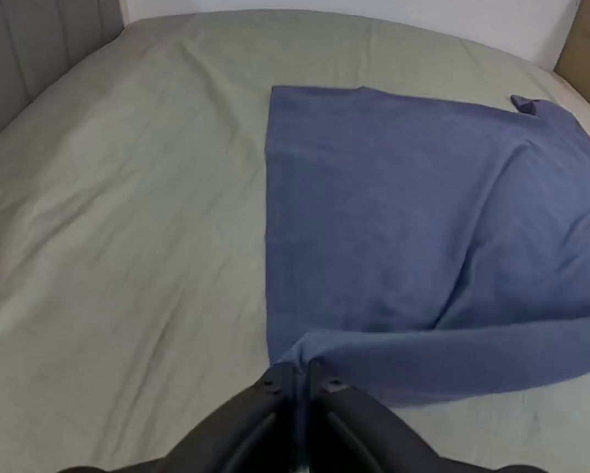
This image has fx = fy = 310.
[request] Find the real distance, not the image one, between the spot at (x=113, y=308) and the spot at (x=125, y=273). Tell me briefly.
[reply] About 29 mm apart.
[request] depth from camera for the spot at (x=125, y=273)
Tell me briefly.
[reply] 220 mm.
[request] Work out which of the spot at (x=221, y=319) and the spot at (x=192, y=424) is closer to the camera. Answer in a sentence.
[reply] The spot at (x=192, y=424) is closest.
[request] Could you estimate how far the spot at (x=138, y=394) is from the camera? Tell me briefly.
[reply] Somewhere near 169 mm.
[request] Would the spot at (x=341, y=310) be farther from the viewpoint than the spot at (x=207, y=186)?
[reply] no
